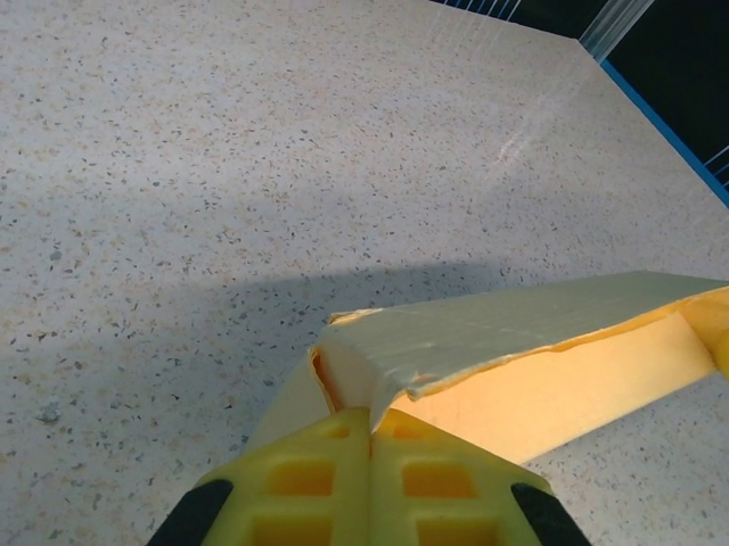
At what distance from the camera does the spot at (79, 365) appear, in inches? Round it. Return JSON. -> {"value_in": 7}
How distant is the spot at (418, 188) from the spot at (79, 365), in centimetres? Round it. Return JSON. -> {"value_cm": 23}
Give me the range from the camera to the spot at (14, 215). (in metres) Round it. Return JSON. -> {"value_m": 0.20}
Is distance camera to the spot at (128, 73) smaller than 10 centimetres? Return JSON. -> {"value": false}
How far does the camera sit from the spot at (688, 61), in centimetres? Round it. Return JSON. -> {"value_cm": 59}
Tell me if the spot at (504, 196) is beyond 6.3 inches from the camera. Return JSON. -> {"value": true}
